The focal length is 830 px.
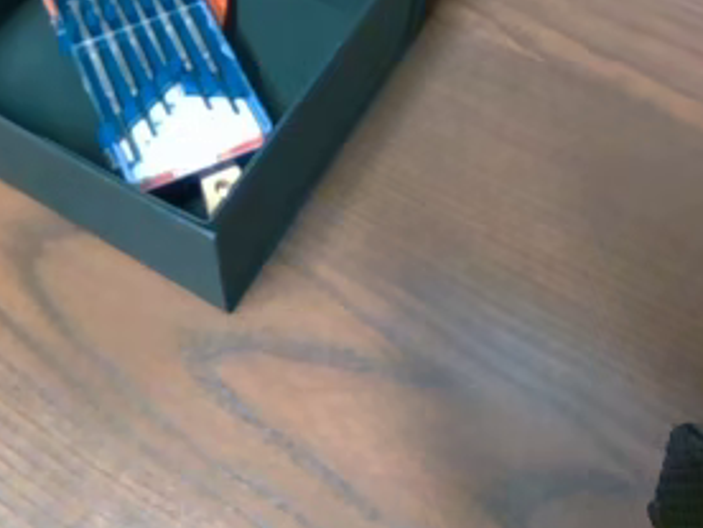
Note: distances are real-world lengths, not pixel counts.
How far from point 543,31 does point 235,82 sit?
17.4 centimetres

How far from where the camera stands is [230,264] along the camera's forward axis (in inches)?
12.92

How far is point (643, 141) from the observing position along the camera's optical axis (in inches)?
16.62

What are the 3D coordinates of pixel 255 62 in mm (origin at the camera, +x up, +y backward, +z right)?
(105, -421, -50)

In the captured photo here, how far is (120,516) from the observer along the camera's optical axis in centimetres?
32.6

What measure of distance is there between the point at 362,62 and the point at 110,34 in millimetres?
125

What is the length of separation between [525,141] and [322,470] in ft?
0.620

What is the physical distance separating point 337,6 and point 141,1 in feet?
0.340

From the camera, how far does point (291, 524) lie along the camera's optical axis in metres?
0.332

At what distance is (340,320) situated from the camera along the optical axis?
1.211 ft

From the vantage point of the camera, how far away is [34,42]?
41.8 cm

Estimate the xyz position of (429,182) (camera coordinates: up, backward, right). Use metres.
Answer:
(0.040, -0.402, 0.036)

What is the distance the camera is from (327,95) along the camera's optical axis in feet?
1.132

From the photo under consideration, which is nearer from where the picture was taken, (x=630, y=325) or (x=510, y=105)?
(x=630, y=325)

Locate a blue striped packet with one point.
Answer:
[149, 54]

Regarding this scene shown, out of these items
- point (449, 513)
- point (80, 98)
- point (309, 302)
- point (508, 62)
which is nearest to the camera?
point (449, 513)

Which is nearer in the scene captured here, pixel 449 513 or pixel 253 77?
pixel 449 513

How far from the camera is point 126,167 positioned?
362mm
